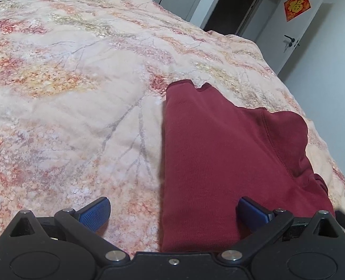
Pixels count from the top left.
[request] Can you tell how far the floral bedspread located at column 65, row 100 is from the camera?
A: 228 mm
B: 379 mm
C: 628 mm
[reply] A
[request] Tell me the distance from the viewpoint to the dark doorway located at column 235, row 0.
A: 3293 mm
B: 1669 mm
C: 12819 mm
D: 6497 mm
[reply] A
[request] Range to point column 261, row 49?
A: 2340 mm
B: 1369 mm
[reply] A
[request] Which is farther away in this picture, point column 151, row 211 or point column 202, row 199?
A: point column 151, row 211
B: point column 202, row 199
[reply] A
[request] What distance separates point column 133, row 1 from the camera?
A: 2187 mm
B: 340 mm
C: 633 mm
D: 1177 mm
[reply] D
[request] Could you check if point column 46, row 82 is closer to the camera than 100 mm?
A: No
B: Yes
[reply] A
